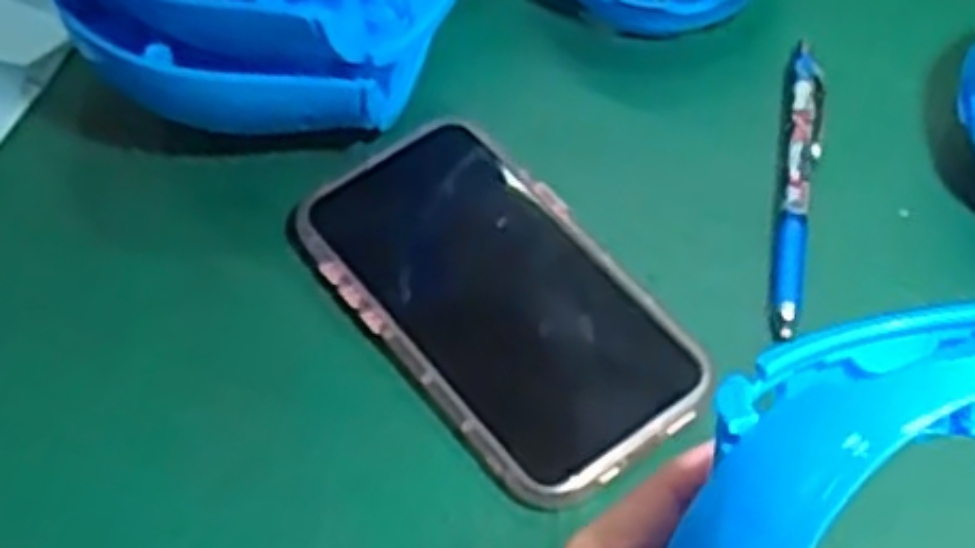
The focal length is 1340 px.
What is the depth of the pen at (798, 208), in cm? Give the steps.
Edge pixels: (808, 43), (781, 342)
Physical span across the view ≈ 11.4 cm
Apparent span = sqrt((808 - 781)^2 + (342 - 43)^2) = 300 px
Depth = focal length * physical span / apparent span = 1340 * 11.4 / 300 = 50.9 cm
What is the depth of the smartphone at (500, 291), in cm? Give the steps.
Edge pixels: (369, 157), (637, 458)
Physical span across the view ≈ 14.4 cm
Apparent span = sqrt((637 - 369)^2 + (458 - 157)^2) = 403 px
Depth = focal length * physical span / apparent span = 1340 * 14.4 / 403 = 47.9 cm
